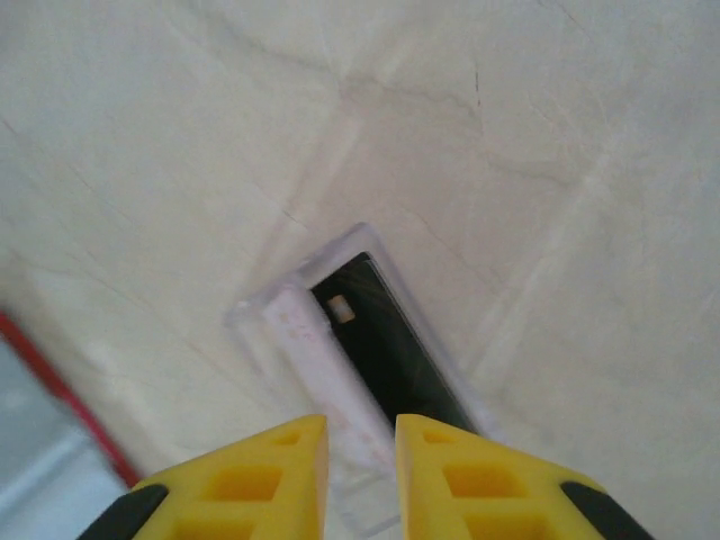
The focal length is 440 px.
Q: Distance from the spot at column 606, row 392 to the red holder located at column 56, row 383? Report lengths in m.
A: ~0.268 meters
Q: What's the depth of the red holder located at column 56, row 383 in this frame? Report lengths in m.
A: ~0.213 meters
Q: Need the farther of the spot at column 77, row 483 and the spot at column 405, row 439 from the camera.
A: the spot at column 77, row 483
Q: please estimate depth for the spot at column 604, row 178
Report lengths in m.
A: ~0.217 meters
